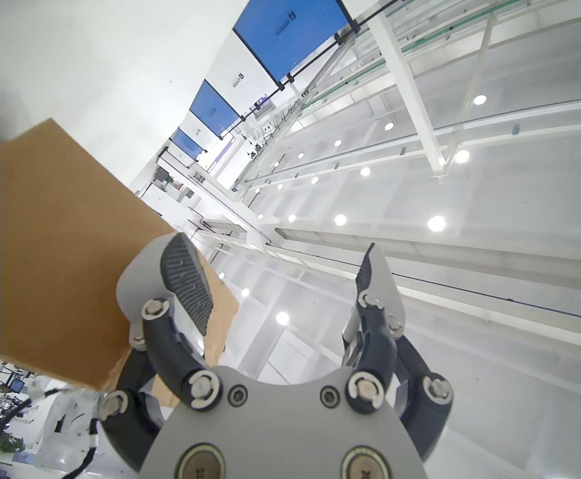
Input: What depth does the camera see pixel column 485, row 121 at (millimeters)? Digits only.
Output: 2869
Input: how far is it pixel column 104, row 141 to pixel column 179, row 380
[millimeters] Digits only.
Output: 262
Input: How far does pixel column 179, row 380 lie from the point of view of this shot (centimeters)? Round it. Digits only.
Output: 6
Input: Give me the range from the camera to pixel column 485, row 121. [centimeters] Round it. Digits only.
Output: 286
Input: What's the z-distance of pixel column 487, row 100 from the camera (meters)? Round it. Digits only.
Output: 3.46
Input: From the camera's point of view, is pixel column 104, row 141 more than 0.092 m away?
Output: Yes
